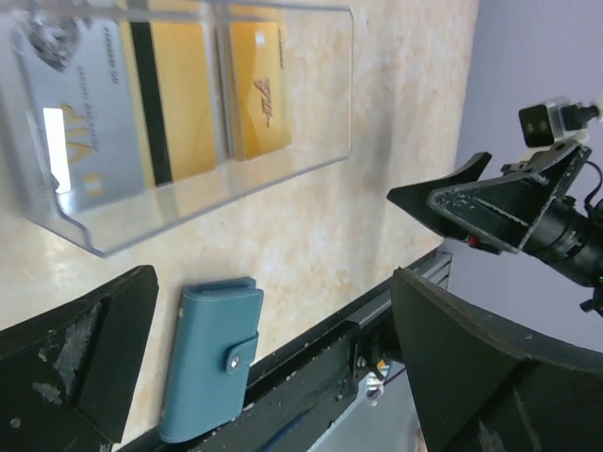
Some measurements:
What distance is pixel 277,314 from the camera at?
Answer: That's 0.369 m.
Please report the distance between the lens and the point at 157,103.
Answer: About 0.225 m.
How far is pixel 102,306 from me, looking through this camera?
Answer: 0.100 m.
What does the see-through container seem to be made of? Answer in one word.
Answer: Plastic
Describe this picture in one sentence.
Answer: A clear box holding grey and yellow items sits on a pale mottled tabletop near a small teal snap case, with black gripper fingers at the bottom corners and another black robot gripper on the right.
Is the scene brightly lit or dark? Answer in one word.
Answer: Bright
